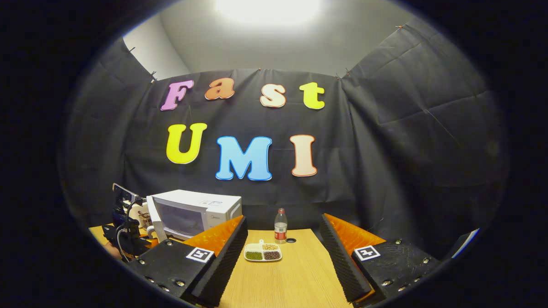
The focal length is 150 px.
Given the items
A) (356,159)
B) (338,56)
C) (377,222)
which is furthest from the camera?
(338,56)

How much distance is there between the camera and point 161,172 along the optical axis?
80.0 centimetres

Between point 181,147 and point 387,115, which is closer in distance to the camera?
point 387,115

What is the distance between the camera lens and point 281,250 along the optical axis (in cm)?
52.5

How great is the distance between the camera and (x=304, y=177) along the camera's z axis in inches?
34.71

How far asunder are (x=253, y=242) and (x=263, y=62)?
2.605 metres

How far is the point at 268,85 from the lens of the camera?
99.9 cm

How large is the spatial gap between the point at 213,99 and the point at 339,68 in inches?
77.38

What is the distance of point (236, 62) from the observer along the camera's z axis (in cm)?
201.1

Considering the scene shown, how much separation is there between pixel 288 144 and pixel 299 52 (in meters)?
1.794

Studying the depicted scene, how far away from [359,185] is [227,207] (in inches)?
29.69

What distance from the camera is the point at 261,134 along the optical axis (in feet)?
3.016

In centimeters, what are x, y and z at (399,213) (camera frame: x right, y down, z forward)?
(61.4, 33.6, 46.3)

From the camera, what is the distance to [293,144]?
921mm

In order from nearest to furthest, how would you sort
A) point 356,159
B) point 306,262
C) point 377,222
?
point 306,262, point 377,222, point 356,159

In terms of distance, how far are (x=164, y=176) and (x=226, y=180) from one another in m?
0.475

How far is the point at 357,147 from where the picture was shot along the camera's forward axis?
0.818m

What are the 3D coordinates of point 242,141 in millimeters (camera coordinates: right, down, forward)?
(-198, -88, 900)

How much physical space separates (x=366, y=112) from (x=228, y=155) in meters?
0.916

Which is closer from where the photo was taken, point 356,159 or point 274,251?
point 274,251

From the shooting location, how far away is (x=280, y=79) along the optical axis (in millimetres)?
1021

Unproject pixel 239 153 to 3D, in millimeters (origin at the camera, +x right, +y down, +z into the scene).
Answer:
(-212, -7, 885)
